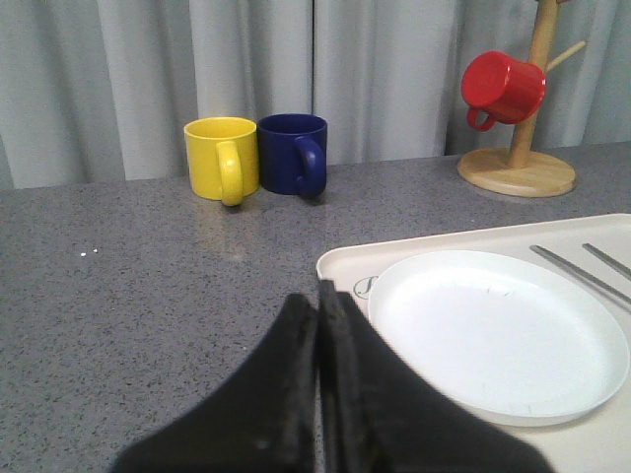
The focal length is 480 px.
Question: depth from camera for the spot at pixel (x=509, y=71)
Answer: 530 millimeters

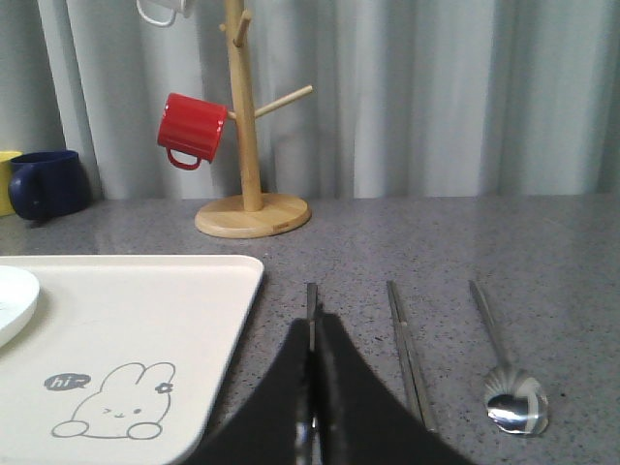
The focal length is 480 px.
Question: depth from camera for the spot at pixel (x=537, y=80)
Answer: 622 millimeters

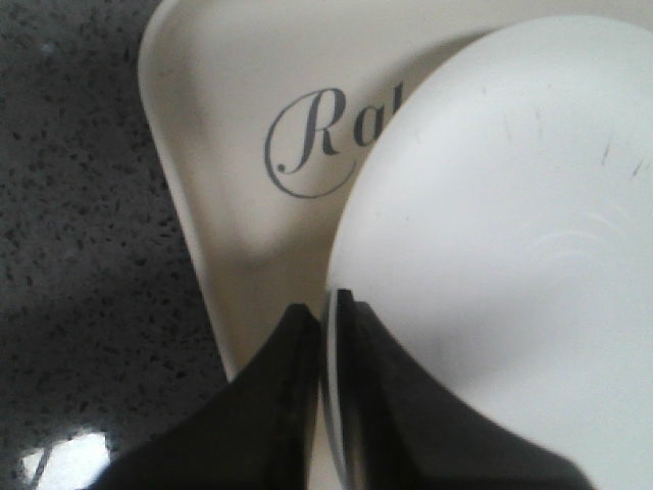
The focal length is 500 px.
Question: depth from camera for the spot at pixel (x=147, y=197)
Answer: 143 millimeters

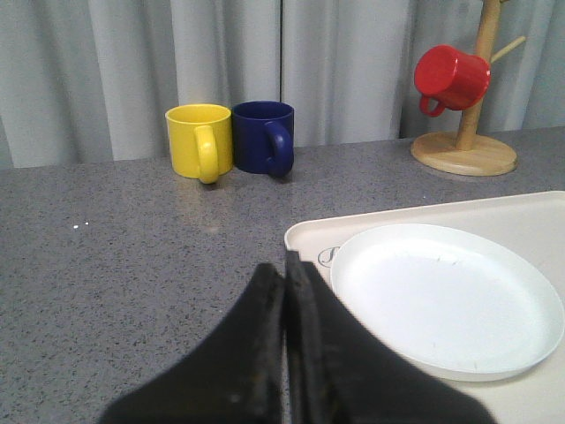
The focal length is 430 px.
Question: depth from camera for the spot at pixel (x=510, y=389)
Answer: 300 millimeters

